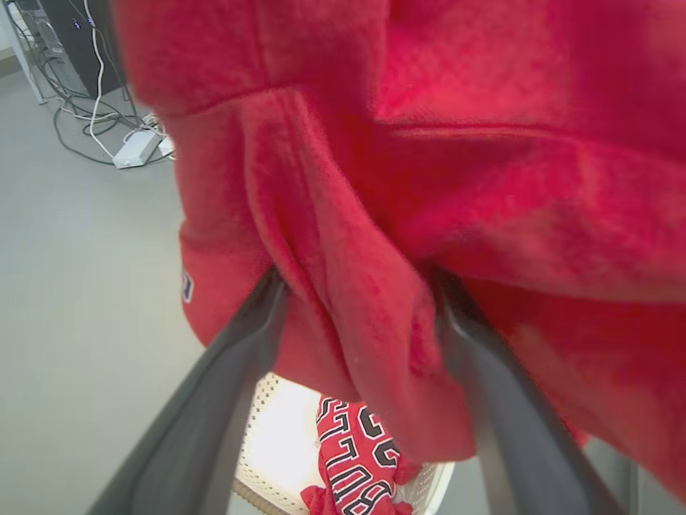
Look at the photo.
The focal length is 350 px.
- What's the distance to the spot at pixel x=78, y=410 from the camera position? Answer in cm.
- 58.7 cm
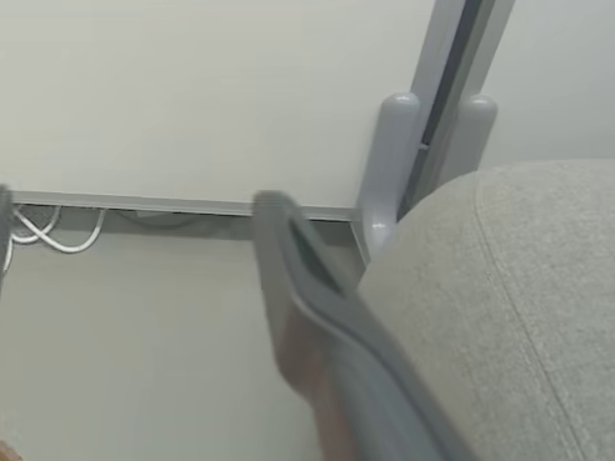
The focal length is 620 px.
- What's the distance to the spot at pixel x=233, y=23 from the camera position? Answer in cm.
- 60.6 cm
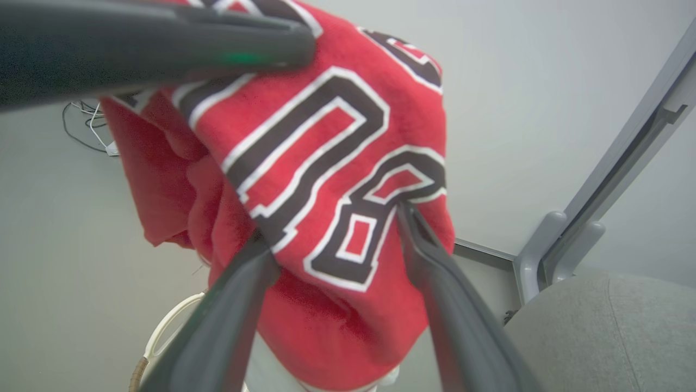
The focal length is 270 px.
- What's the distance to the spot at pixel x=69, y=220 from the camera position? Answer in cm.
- 74.2 cm
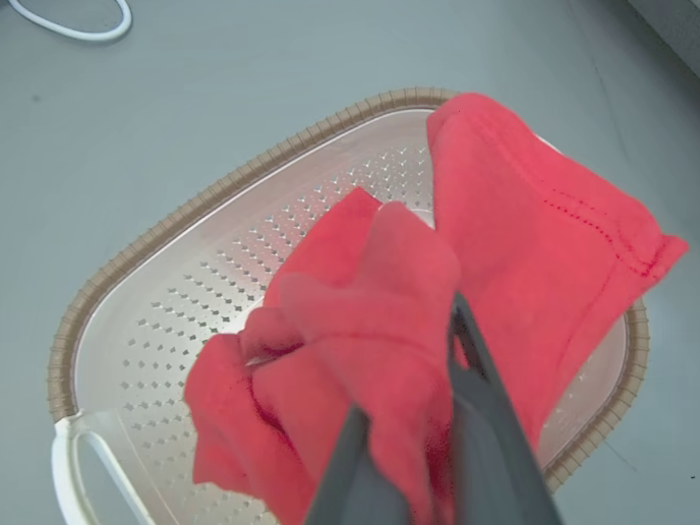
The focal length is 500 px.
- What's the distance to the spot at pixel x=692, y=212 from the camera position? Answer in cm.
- 40.8 cm
